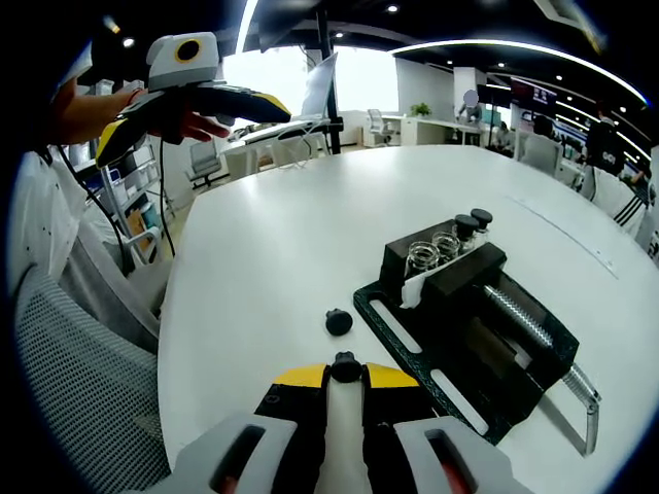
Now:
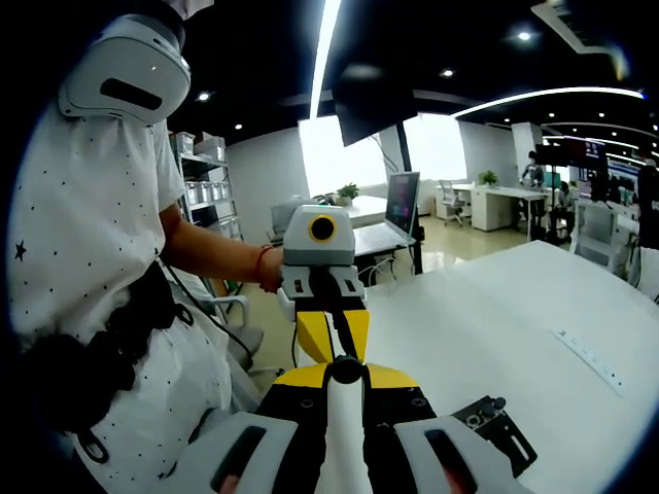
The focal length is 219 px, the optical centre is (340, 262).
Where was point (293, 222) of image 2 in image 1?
moved
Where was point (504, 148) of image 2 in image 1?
[442, 89]
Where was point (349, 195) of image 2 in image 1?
hidden
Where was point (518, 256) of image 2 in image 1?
[452, 150]
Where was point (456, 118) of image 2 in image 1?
[394, 55]
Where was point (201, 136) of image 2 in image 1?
[121, 83]
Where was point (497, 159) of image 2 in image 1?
[434, 97]
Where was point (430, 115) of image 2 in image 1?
[366, 50]
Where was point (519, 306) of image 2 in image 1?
[460, 176]
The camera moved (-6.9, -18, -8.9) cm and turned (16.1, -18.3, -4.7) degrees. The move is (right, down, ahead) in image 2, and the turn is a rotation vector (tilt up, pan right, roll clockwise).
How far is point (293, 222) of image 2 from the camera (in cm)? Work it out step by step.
Match in image 1: it moved, so can't triangulate
Depth ≈ 22.0 cm
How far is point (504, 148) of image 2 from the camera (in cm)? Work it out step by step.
Match in image 1: (442, 89)
Lens distortion: too large to triangulate
Depth ≈ 415.6 cm
